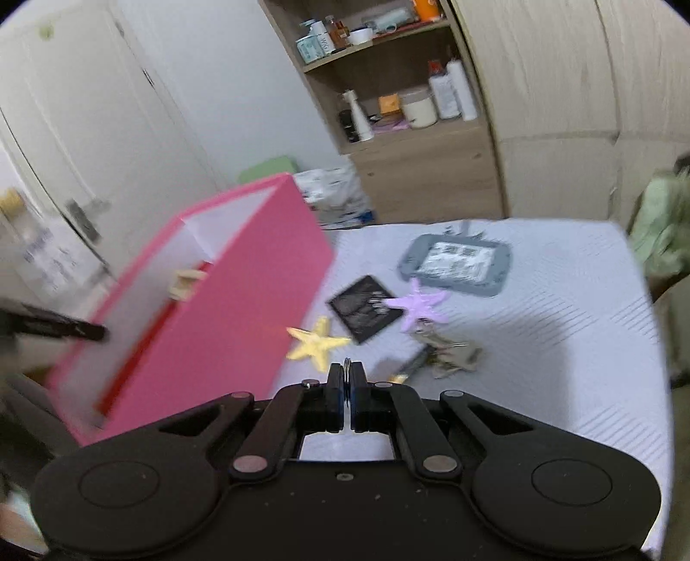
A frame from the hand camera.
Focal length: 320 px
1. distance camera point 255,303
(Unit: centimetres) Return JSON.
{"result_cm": 24.1}
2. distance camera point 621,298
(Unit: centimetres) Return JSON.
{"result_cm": 16.9}
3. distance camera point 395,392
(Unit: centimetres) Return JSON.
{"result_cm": 9.2}
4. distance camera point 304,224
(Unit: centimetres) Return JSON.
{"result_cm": 30.1}
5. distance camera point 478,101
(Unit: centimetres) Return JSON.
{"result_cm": 72.4}
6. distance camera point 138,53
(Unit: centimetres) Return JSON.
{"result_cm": 99.5}
